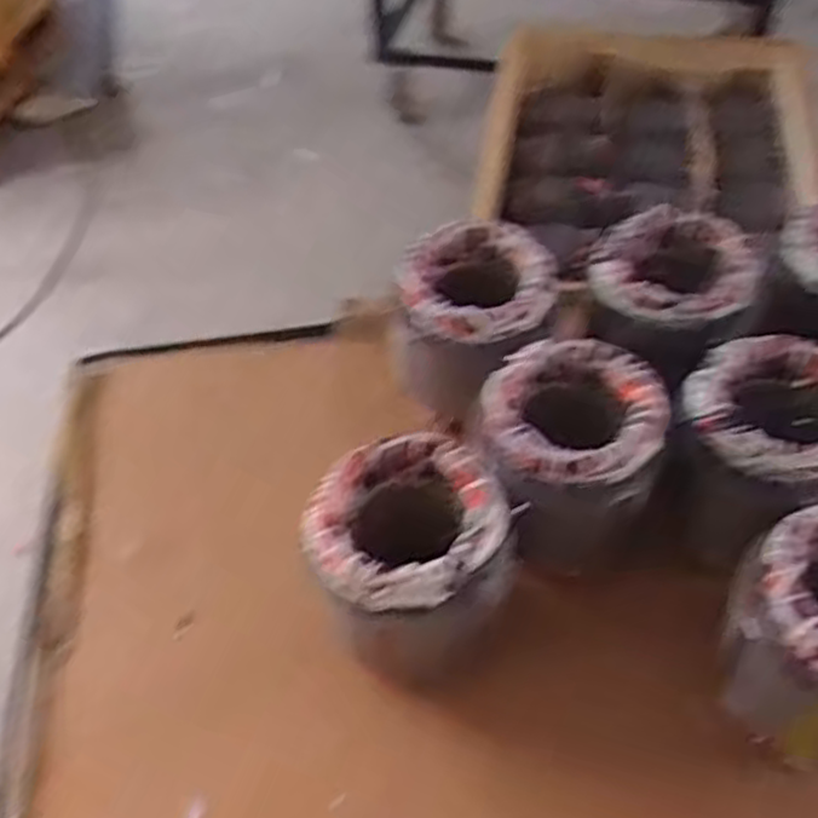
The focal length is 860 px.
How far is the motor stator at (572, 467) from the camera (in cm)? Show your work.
Edges: (572, 339), (572, 570)
Actual size ≈ 18.9 cm
Size in pixels = 570 - 339 = 231 px
Depth = focal length · actual size / size in pixels = 860 · 18.9 / 231 = 70.4 cm
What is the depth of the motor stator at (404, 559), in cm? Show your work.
Edges: (407, 433), (407, 682)
Actual size ≈ 19.1 cm
Size in pixels = 682 - 433 = 249 px
Depth = focal length · actual size / size in pixels = 860 · 19.1 / 249 = 66.0 cm
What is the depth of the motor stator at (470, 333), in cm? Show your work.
Edges: (458, 221), (458, 430)
Actual size ≈ 19.3 cm
Size in pixels = 430 - 221 = 209 px
Depth = focal length · actual size / size in pixels = 860 · 19.3 / 209 = 79.4 cm
